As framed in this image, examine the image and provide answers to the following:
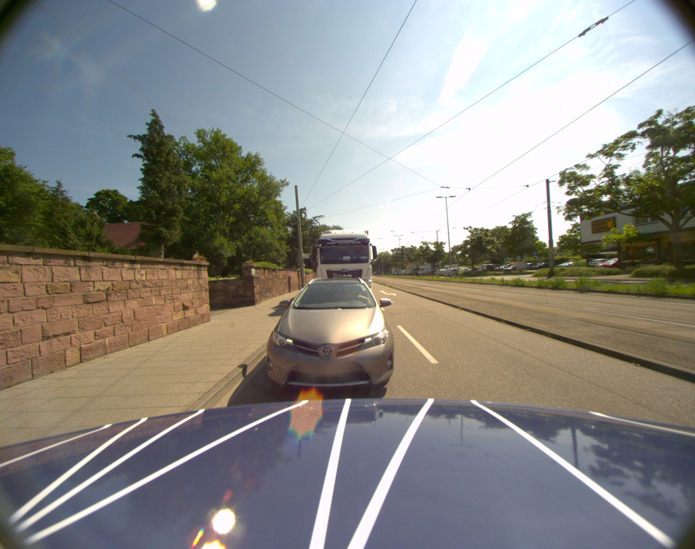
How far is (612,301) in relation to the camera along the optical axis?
9.41 meters

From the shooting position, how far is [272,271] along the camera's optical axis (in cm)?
1602

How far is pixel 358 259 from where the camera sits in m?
11.6

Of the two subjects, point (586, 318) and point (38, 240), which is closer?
point (586, 318)

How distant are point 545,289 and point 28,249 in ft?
156

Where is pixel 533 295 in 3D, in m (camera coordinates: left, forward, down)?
(-9.37, 12.41, 0.94)

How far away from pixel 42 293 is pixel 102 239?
75.4ft

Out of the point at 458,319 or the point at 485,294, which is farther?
the point at 485,294

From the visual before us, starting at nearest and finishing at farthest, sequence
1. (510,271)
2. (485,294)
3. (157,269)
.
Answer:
1. (157,269)
2. (485,294)
3. (510,271)

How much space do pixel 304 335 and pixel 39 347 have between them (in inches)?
161

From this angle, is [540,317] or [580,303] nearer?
[540,317]

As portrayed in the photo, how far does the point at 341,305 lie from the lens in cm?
597

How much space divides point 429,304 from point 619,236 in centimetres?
2429

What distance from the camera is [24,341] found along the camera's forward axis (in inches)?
139

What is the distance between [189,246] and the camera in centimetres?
3312

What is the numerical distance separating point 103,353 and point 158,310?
1536 mm

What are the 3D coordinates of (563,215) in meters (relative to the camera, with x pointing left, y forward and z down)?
(-18.74, 21.29, -5.37)

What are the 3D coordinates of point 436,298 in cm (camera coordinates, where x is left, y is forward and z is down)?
(-494, 1380, 122)

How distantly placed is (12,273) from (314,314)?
4.26 m

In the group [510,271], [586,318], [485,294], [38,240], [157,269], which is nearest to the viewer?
[157,269]

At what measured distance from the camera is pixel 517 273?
1503 inches

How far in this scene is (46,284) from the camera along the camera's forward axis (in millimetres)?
3797

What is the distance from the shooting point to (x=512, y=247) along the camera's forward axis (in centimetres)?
4114
